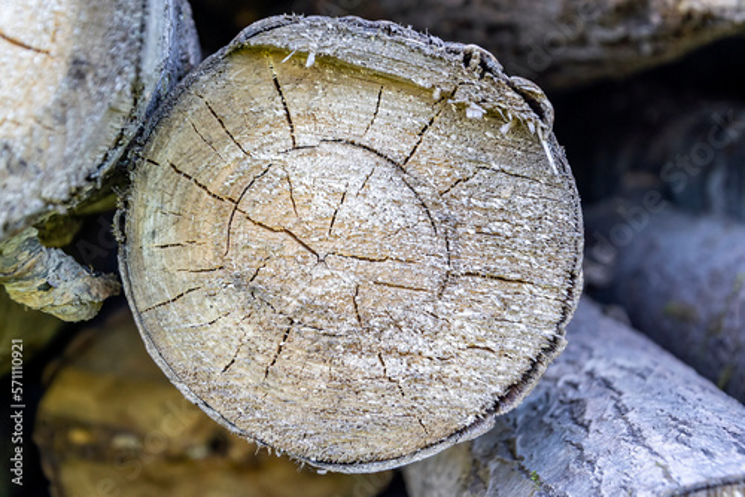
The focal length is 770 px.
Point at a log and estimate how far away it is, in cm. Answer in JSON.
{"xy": [352, 240], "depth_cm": 25.9}
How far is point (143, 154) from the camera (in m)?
0.266
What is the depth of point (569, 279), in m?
0.266
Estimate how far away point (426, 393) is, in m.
0.273
